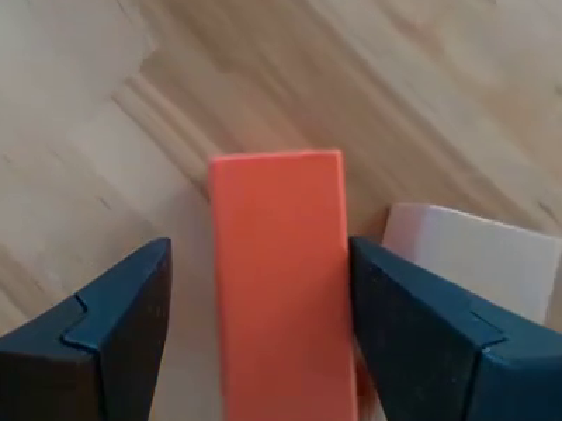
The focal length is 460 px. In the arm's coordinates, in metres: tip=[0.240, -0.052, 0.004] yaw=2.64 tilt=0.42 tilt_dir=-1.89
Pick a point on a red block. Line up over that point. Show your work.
Red block: pixel (280, 281)
Where the gripper would land: (264, 255)
Offset right in the picture ≈ 0.004 m
Offset up in the picture ≈ -0.005 m
Picture right, in the arm's axes = (cos(yaw), sin(yaw)) = (cos(2.64), sin(2.64)) = (-0.877, 0.481)
Picture up, in the arm's axes = (-sin(yaw), cos(yaw)) = (-0.481, -0.877)
Move = offset right * picture right + offset up * picture up = 0.004 * (-0.877, 0.481) + (-0.005) * (-0.481, -0.877) = (-0.001, 0.006) m
Target = tip + move = (0.240, -0.052) + (-0.001, 0.006) = (0.239, -0.046) m
Distance to move = sqrt((-0.001)^2 + 0.006^2) = 0.006 m
Lined up already (within 0.02 m)? 0.006 < 0.02, so yes
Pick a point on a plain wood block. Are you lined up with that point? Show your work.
Plain wood block: pixel (478, 268)
Where the gripper would land: (264, 255)
Offset right in the picture ≈ 0.052 m
Offset up in the picture ≈ -0.003 m
Picture right, in the arm's axes = (cos(yaw), sin(yaw)) = (cos(2.64), sin(2.64)) = (-0.877, 0.481)
Picture up, in the arm's axes = (-sin(yaw), cos(yaw)) = (-0.481, -0.877)
Move = offset right * picture right + offset up * picture up = 0.052 * (-0.877, 0.481) + (-0.003) * (-0.481, -0.877) = (-0.044, 0.028) m
Target = tip + move = (0.240, -0.052) + (-0.044, 0.028) = (0.196, -0.024) m
Distance to move = sqrt((-0.044)^2 + 0.028^2) = 0.052 m
Lined up (within 0.02 m)? 0.052 >= 0.02, so no
